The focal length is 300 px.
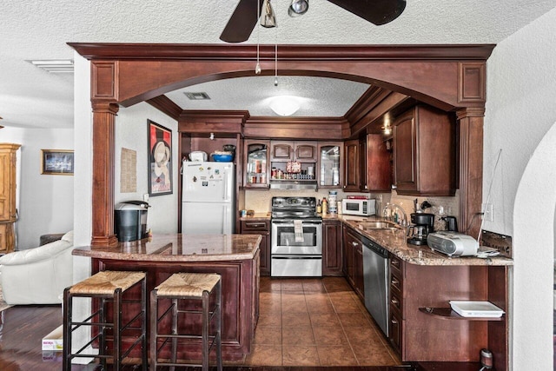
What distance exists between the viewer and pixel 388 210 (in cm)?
432

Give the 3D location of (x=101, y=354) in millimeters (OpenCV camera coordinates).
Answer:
(-1315, 1254, 2242)

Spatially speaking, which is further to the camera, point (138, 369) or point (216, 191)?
point (216, 191)

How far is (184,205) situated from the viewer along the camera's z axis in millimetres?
4234

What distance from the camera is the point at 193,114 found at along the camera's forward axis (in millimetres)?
4371

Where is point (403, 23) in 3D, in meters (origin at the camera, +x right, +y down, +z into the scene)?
(0.81, -1.04, 1.93)

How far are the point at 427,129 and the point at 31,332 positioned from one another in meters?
4.11

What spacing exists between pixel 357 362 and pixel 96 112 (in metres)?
2.88

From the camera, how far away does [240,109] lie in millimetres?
4301

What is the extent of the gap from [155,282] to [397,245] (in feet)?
6.56

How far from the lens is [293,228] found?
4492 millimetres

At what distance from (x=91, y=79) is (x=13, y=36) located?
1.72 ft

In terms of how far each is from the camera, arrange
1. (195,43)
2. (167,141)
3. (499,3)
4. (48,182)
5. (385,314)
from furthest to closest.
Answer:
(48,182), (167,141), (385,314), (195,43), (499,3)

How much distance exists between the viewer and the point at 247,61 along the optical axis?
233 centimetres

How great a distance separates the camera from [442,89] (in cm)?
233

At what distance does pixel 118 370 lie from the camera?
1928 mm

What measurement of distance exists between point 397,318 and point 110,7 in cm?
295

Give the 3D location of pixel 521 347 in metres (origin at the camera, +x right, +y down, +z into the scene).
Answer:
(1.61, 1.08, 2.00)

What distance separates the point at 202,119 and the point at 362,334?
3.42 meters

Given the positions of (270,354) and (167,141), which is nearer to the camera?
(270,354)

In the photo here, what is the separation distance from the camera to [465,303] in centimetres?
224

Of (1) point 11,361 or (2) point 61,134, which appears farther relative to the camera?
(2) point 61,134

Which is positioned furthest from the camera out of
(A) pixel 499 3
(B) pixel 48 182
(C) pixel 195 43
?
(B) pixel 48 182
